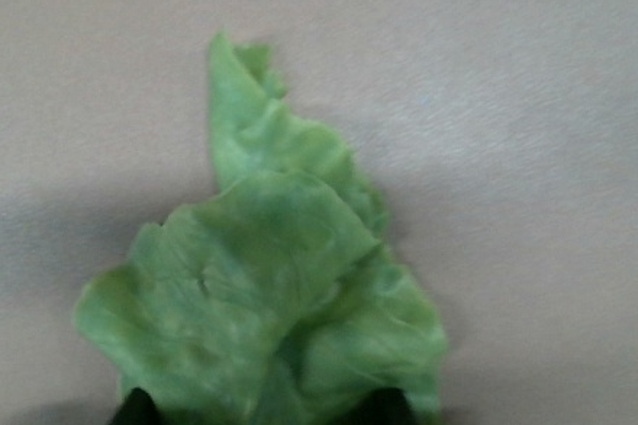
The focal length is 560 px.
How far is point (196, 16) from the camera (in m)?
0.15
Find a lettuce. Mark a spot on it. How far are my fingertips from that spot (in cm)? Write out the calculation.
Where the fingertips would meet: pixel (267, 408), depth ≈ 16.4 cm
Lettuce: pixel (261, 309), depth ≈ 13.3 cm
Ahead = object depth - fingertip depth = 13.3 - 16.4 = -3.1 cm
Right of the fingertips ≈ 0.1 cm
Down from the fingertips ≈ -3.5 cm
Total distance = √(ahead² + right² + down²) = √((-3.1)² + 0.1² + (-3.5)²) = 4.7 cm
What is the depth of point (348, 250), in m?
0.13
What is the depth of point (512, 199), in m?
0.15
